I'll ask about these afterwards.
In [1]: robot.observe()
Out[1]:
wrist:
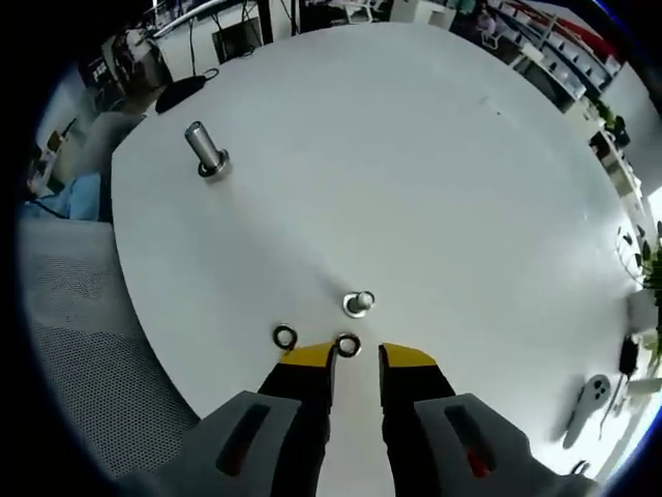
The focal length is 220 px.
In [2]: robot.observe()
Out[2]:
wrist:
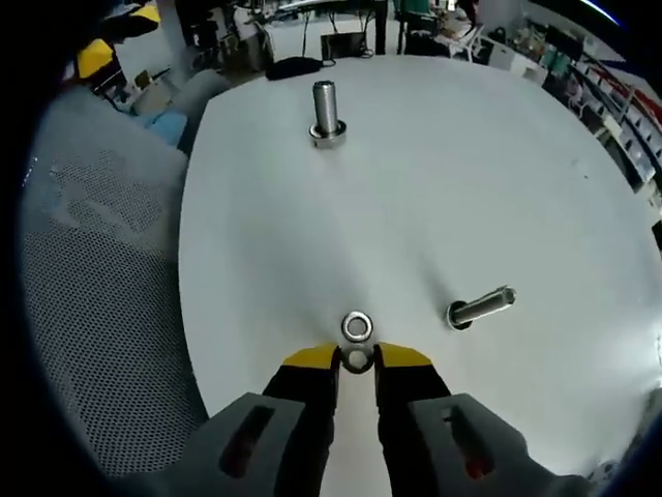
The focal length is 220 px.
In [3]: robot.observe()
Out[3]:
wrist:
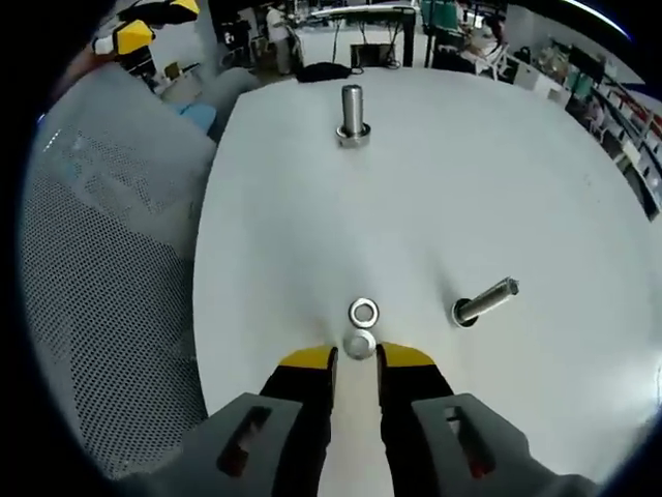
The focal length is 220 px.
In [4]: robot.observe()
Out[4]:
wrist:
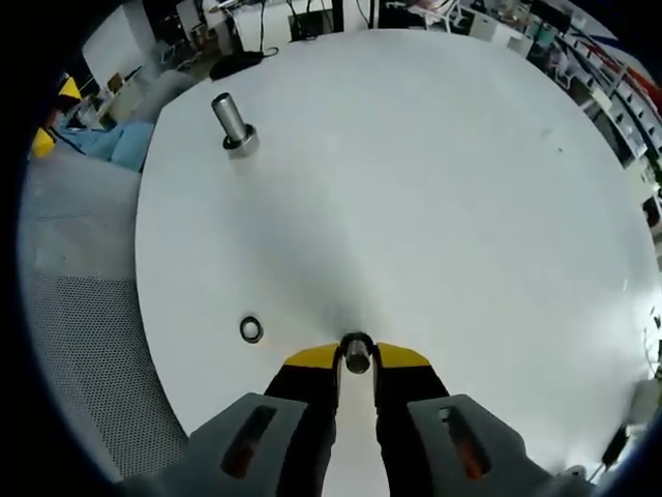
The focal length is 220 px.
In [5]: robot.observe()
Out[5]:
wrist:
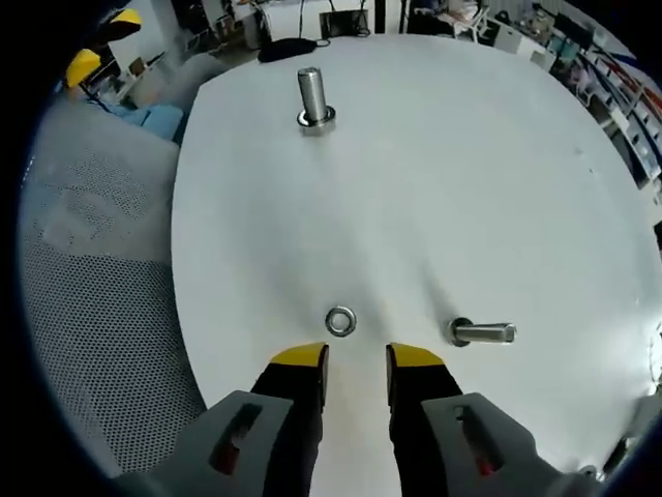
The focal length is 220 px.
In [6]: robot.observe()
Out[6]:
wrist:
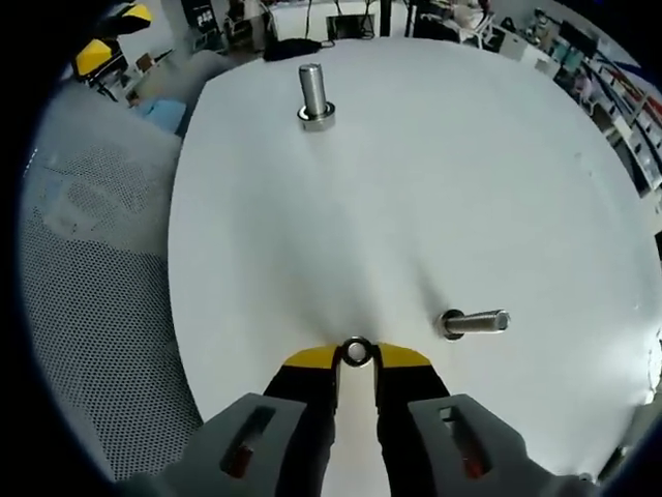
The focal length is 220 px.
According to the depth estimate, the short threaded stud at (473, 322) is 86 millimeters from the camera.
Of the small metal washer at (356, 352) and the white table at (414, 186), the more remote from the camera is the white table.
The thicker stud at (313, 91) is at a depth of 148 millimeters.
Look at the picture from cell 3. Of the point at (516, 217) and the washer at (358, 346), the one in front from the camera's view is the washer at (358, 346).
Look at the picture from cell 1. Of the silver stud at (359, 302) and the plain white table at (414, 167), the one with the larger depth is the plain white table.
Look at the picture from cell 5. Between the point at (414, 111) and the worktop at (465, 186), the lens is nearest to the worktop at (465, 186).
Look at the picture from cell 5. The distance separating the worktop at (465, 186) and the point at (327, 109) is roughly 140 millimeters.
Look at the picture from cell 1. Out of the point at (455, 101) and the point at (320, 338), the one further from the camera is the point at (455, 101).
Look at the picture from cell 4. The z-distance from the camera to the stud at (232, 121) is 149 millimeters.
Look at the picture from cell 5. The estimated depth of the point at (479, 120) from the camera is 191 millimeters.
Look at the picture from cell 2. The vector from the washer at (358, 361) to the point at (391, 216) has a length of 104 millimeters.
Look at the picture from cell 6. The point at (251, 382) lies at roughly 115 millimeters from the camera.
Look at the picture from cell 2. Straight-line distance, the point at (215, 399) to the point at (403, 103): 370 millimeters.
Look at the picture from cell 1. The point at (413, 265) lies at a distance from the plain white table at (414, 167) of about 102 millimeters.
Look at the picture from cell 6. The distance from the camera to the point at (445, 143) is 177 millimeters.
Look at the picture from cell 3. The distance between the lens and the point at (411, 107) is 259 millimeters.
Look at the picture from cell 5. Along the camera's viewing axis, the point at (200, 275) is 146 millimeters out.
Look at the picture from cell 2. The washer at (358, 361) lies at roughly 118 millimeters from the camera.
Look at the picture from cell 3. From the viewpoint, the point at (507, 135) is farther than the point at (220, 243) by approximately 68 millimeters.
